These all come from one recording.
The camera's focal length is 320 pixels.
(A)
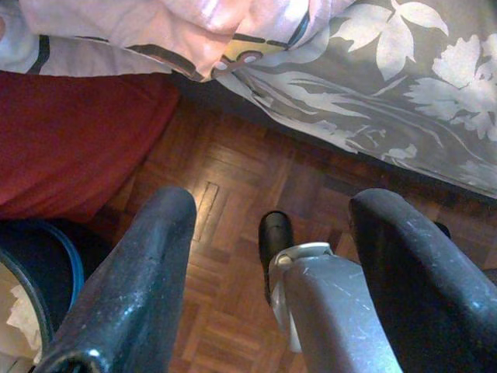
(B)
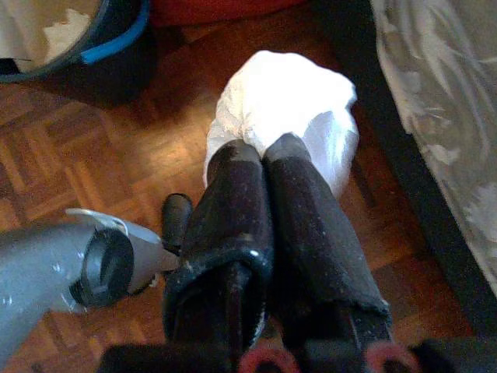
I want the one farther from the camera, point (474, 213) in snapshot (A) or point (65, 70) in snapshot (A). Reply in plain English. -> When point (474, 213) in snapshot (A) and point (65, 70) in snapshot (A) are compared by camera distance, the farther is point (474, 213) in snapshot (A).
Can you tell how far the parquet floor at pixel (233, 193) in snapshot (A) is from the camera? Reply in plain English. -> Along the camera's viewing axis, the parquet floor at pixel (233, 193) in snapshot (A) is 63cm out.
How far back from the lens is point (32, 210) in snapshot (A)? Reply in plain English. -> From where the picture was taken, point (32, 210) in snapshot (A) is about 44cm away.
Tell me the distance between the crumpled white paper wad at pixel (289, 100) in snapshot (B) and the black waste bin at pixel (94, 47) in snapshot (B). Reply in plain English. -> The straight-line distance between the crumpled white paper wad at pixel (289, 100) in snapshot (B) and the black waste bin at pixel (94, 47) in snapshot (B) is 41cm.
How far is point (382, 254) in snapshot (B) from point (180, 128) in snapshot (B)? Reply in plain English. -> Point (382, 254) in snapshot (B) and point (180, 128) in snapshot (B) are 51cm apart.
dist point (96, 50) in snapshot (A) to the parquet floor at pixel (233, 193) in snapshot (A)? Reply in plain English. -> In the real scene, point (96, 50) in snapshot (A) and the parquet floor at pixel (233, 193) in snapshot (A) are separated by 38cm, point to point.
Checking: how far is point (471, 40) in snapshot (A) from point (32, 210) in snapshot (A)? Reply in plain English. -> Taking depth into account, point (471, 40) in snapshot (A) and point (32, 210) in snapshot (A) are 53cm apart.
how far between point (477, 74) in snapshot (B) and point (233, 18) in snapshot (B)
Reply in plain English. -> As the crow flies, point (477, 74) in snapshot (B) to point (233, 18) in snapshot (B) is 48cm.
